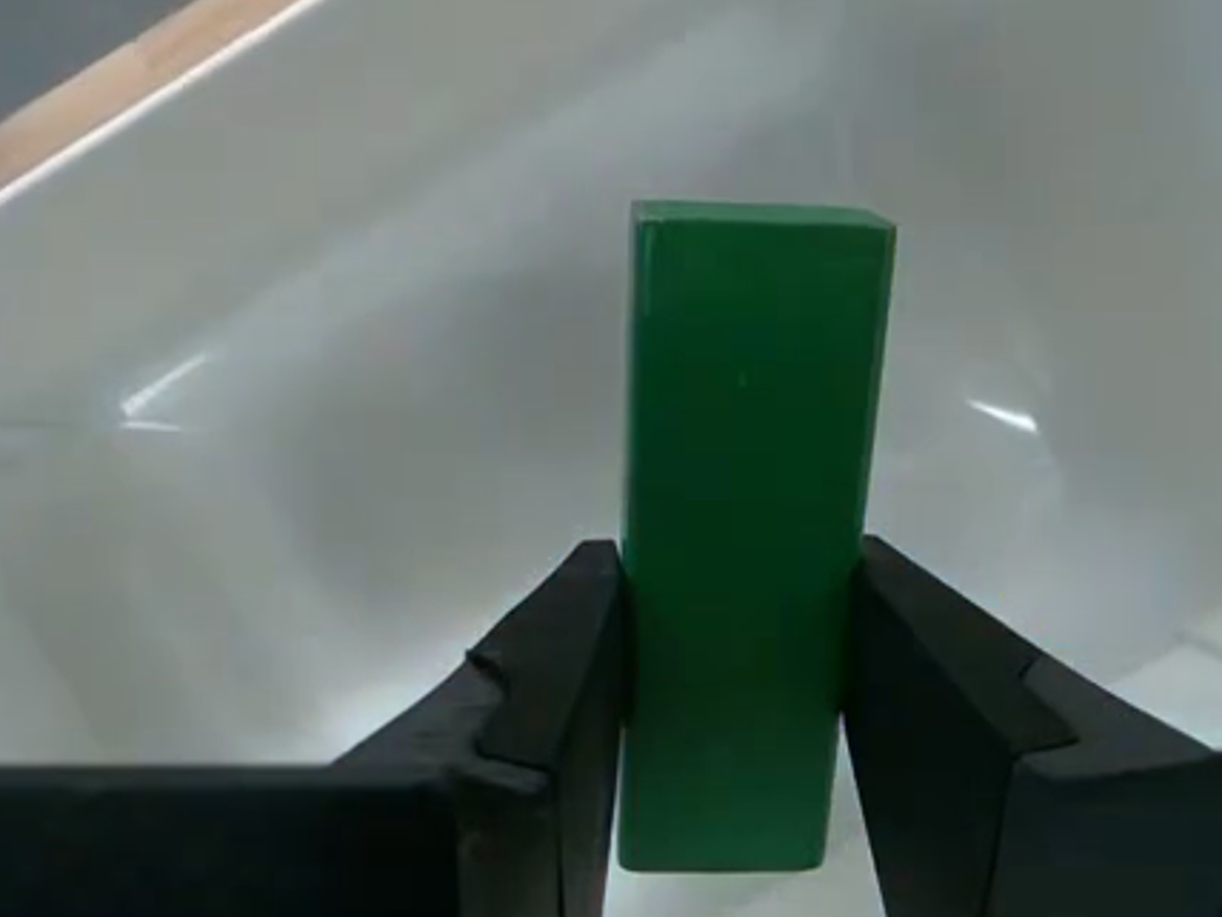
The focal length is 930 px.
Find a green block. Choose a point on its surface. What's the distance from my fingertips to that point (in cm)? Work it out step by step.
Where the fingertips would meet: pixel (731, 589), depth ≈ 11.0 cm
Green block: pixel (763, 278), depth ≈ 8.5 cm
Ahead = object depth - fingertip depth = 8.5 - 11.0 = -2.5 cm
Right of the fingertips ≈ 0.1 cm
Down from the fingertips ≈ -3.3 cm
Straight-line distance = √(ahead² + right² + down²) = √((-2.5)² + 0.1² + (-3.3)²) = 4.1 cm
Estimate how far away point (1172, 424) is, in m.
0.142
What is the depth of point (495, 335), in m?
0.146
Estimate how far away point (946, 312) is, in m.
0.144
